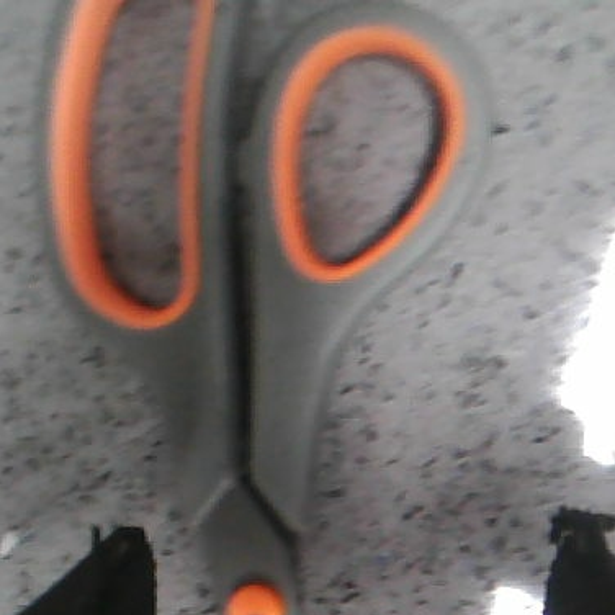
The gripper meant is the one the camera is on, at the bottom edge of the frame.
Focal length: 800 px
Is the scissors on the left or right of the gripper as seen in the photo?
Left
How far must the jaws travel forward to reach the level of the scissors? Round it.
4 cm
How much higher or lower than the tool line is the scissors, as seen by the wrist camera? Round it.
Up: 2 cm
